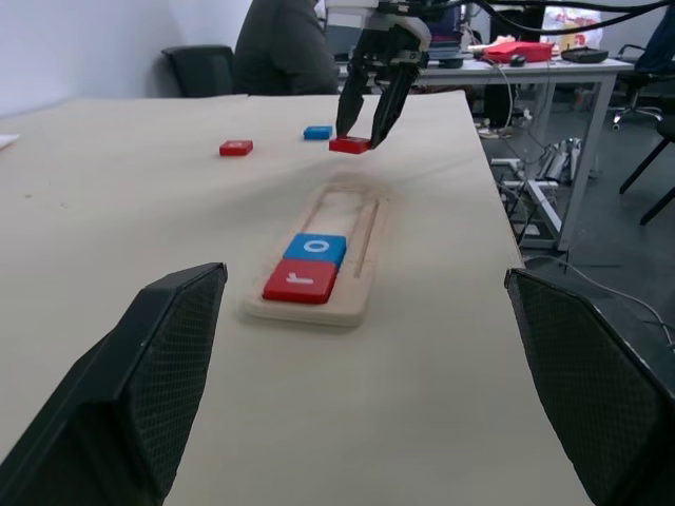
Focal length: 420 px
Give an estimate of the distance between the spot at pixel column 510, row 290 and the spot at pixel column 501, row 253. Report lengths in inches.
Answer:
7.2 inches.
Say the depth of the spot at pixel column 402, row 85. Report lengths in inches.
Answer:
14.5 inches.
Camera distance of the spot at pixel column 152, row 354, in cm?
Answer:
6.3 centimeters.
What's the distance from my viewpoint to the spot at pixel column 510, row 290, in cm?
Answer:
9.9 centimeters.
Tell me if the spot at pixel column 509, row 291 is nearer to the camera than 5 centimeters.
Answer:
Nope.
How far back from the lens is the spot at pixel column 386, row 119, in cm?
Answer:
37.8 centimeters.
